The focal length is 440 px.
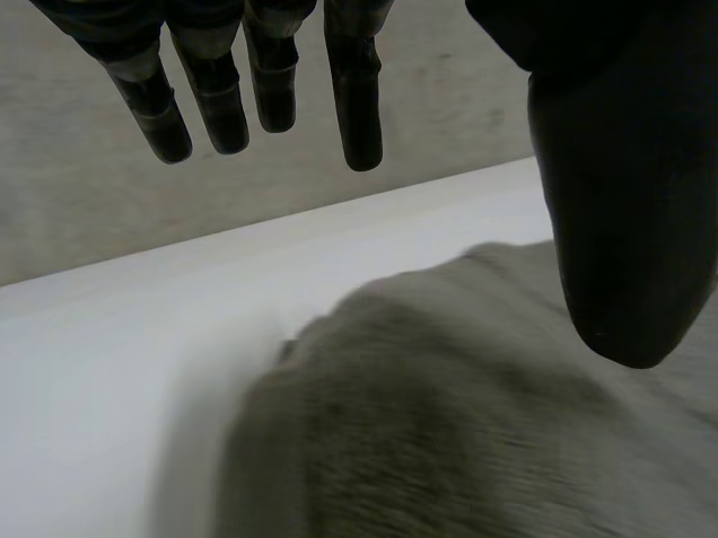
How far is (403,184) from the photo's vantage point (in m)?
0.659

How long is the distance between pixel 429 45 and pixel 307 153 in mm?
226

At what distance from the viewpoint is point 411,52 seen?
0.606m

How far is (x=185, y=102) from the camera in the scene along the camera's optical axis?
1.770 ft

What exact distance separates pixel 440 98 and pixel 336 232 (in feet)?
0.921

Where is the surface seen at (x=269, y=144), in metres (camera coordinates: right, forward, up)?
(-0.119, 0.587, 0.164)

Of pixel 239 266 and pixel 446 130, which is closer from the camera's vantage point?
pixel 239 266

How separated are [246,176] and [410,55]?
27.8cm

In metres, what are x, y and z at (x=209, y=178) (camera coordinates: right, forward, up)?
(-0.195, 0.577, 0.117)

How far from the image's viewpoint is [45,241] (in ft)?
1.777

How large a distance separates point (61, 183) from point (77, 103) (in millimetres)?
96

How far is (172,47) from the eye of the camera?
1.705ft

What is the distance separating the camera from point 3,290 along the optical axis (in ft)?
1.706

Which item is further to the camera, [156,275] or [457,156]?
[457,156]

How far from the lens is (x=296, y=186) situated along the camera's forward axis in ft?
2.013

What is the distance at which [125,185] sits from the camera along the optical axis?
21.67 inches

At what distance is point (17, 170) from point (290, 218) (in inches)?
12.60

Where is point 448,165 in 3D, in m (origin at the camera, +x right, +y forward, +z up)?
(0.136, 0.672, 0.157)

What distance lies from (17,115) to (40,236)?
0.456 ft

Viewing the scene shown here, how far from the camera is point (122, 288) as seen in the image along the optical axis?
45.0 cm

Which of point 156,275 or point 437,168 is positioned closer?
point 156,275
